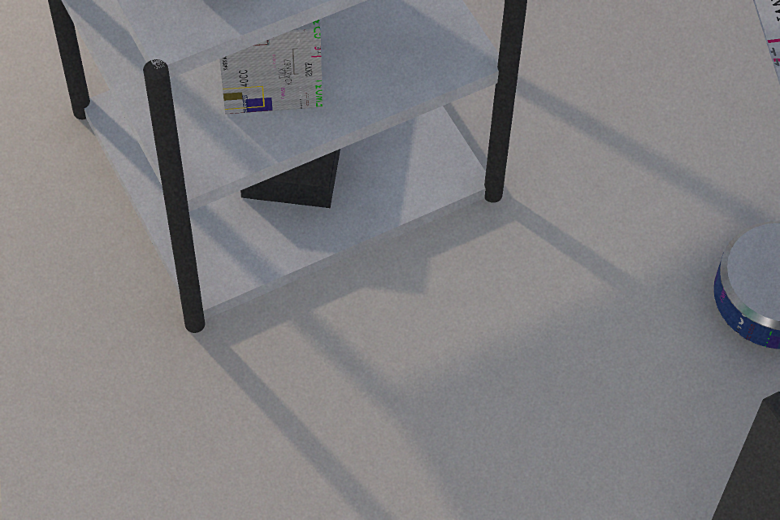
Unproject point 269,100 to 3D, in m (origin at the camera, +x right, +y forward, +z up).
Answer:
(-0.075, 1.147, 0.099)

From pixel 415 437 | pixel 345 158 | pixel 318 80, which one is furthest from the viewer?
pixel 345 158

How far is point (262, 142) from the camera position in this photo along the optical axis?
1146mm

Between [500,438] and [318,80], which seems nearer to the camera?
[318,80]

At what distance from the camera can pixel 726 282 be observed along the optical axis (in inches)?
48.64

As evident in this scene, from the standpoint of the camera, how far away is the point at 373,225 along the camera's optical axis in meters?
1.278

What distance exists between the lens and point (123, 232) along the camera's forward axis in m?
1.286

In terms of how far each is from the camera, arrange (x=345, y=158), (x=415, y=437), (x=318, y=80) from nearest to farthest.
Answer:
(x=318, y=80) < (x=415, y=437) < (x=345, y=158)

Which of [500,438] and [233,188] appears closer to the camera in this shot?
[233,188]

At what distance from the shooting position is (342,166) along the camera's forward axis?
130.2 cm

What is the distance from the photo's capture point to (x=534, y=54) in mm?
1371

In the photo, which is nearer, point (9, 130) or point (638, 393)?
point (638, 393)

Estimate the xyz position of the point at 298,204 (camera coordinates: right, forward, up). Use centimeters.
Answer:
(-6.3, 128.4, 3.9)

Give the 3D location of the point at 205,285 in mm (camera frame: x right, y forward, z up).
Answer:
(-124, 1251, -17)

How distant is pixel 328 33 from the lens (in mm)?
1190

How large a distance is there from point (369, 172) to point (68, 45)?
0.738ft

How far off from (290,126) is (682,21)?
1.247 feet

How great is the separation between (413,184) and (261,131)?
17.7 cm

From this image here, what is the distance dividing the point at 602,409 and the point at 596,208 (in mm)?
158

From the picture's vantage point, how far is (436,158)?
130.7 centimetres

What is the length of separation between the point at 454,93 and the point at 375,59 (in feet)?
0.181

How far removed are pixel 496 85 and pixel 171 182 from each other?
23.3 cm

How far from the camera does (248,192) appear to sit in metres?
1.279
